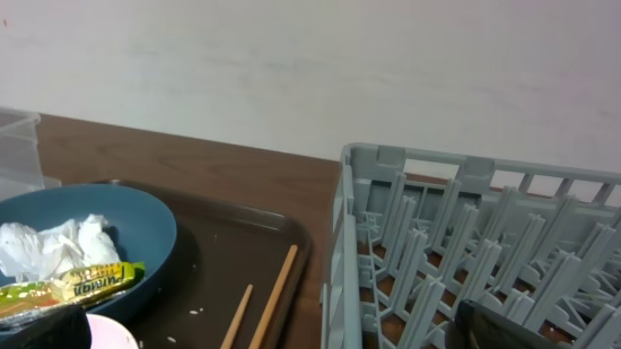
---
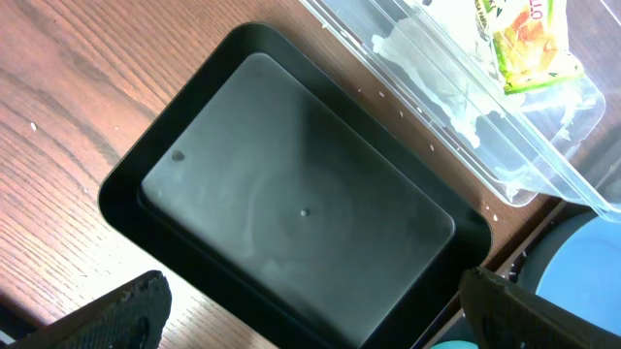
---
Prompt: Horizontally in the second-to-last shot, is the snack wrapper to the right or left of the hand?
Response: left

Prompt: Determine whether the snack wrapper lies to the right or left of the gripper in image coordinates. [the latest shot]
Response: right

